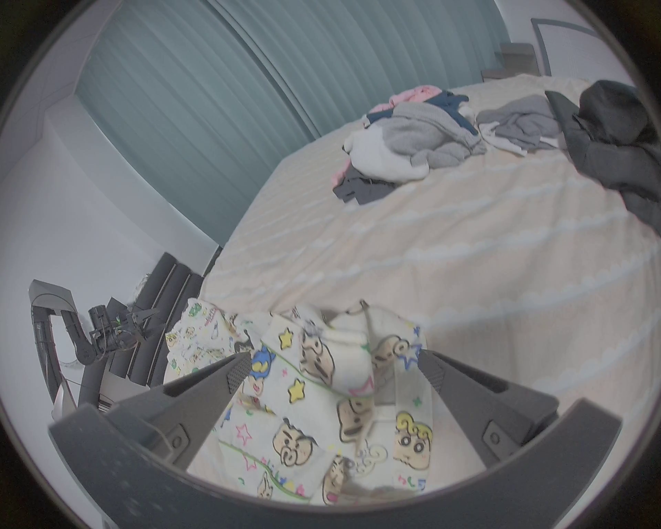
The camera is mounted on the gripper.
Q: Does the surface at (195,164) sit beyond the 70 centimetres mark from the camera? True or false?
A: True
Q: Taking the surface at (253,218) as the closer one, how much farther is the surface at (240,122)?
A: 36.7 centimetres farther.
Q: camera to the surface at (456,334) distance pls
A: Roughly 13.6 centimetres.
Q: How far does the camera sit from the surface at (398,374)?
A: Roughly 14.2 centimetres from the viewpoint.
